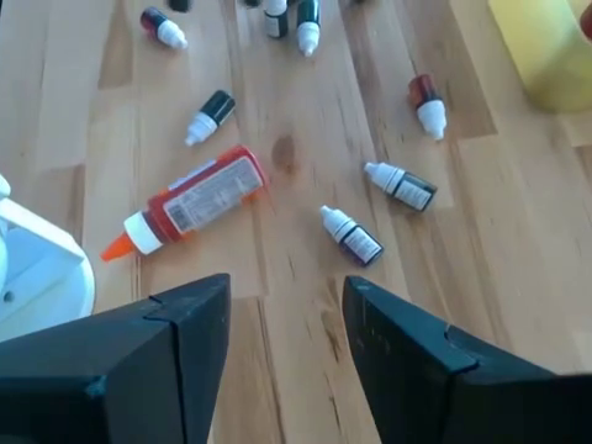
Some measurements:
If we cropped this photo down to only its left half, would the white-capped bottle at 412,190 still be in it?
no
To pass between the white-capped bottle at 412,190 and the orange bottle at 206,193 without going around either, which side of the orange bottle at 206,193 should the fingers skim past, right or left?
right
